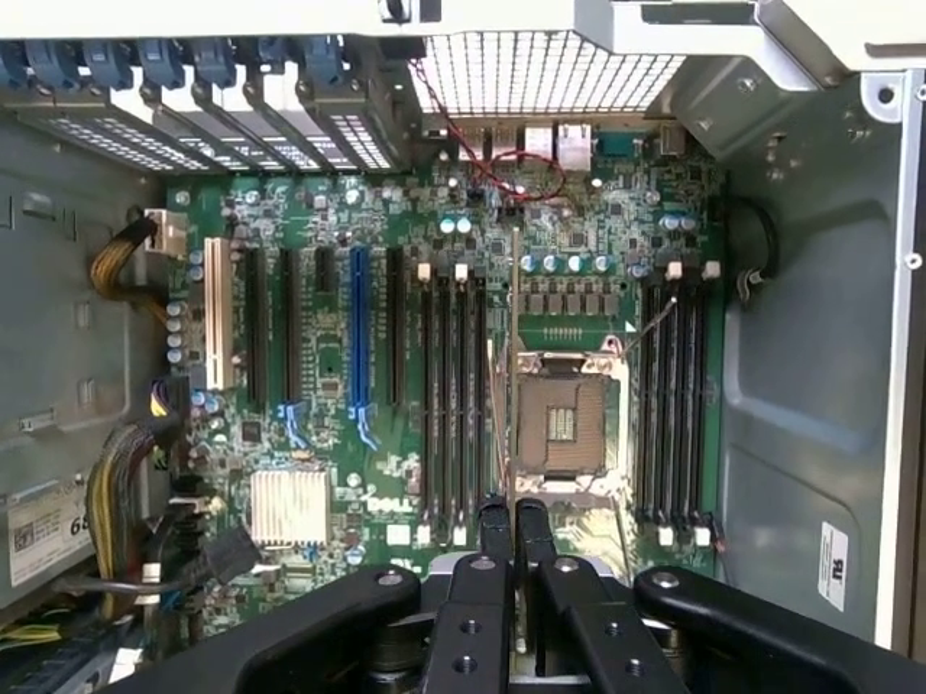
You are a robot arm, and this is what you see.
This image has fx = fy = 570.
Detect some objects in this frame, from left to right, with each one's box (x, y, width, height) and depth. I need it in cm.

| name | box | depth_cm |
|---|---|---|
| yellow black cable bundle | [0, 609, 71, 43] | 27.7 |
| yellow black cable bundle | [87, 411, 90, 209] | 25.6 |
| yellow black cable bundle | [90, 217, 76, 105] | 26.4 |
| yellow black cable bundle | [149, 380, 22, 38] | 30.1 |
| green motherboard | [168, 133, 555, 499] | 32.9 |
| black memory slot | [243, 249, 26, 162] | 32.7 |
| black memory slot | [281, 249, 21, 153] | 32.2 |
| blue expansion slot | [349, 246, 29, 204] | 32.4 |
| black memory slot | [386, 247, 21, 159] | 32.2 |
| black memory slot | [420, 285, 18, 237] | 33.2 |
| black memory slot | [437, 276, 19, 256] | 33.0 |
| black memory slot | [456, 282, 17, 241] | 33.1 |
| black memory slot | [473, 278, 16, 222] | 32.6 |
| metal CPU socket | [518, 374, 90, 103] | 32.8 |
| black memory slot | [640, 286, 20, 236] | 32.7 |
| black memory slot | [654, 288, 19, 237] | 31.9 |
| black memory slot | [671, 288, 21, 244] | 31.9 |
| black memory slot | [689, 285, 19, 231] | 31.9 |

